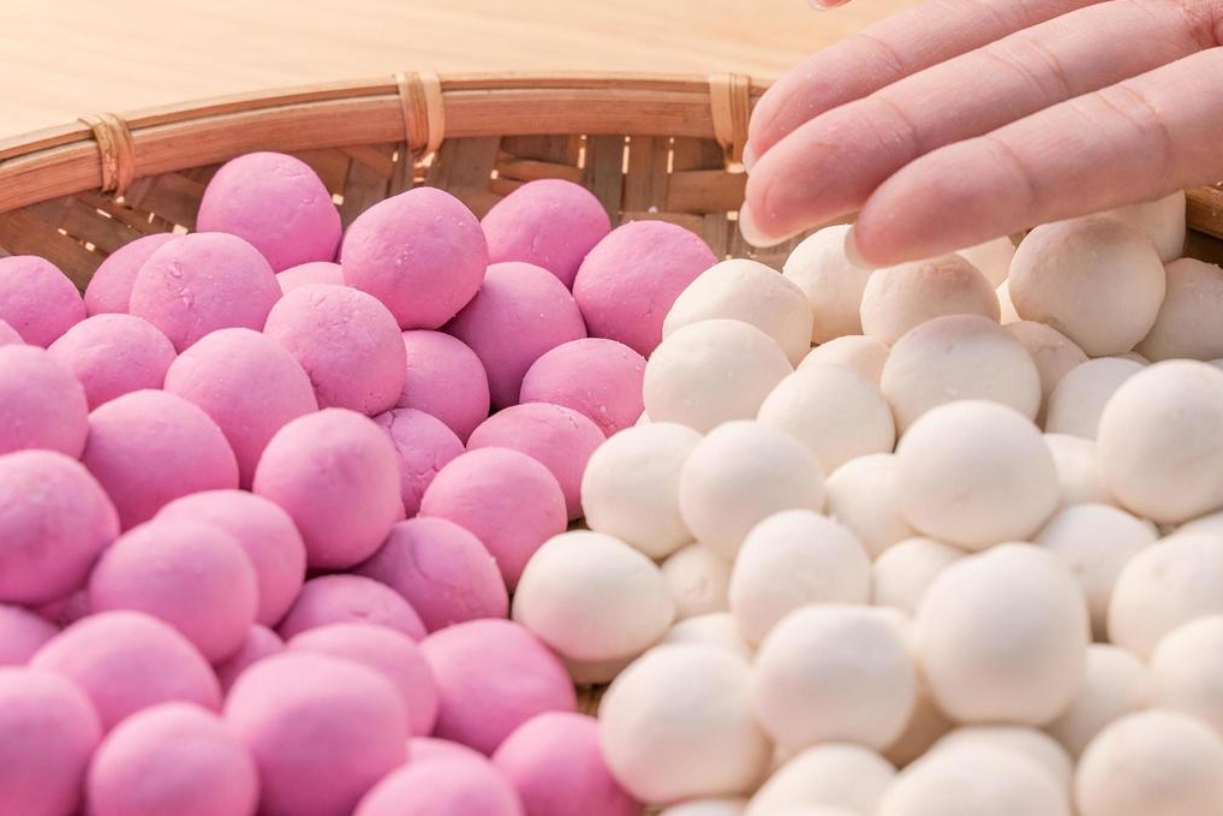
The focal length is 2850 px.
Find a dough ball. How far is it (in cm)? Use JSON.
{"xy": [1003, 637], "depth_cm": 35.0}
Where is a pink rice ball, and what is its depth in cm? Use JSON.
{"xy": [129, 663], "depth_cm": 35.3}
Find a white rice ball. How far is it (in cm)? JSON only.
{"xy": [974, 476], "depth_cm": 37.4}
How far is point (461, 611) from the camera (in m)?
0.393
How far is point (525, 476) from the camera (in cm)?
40.9
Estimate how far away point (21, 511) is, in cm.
36.6
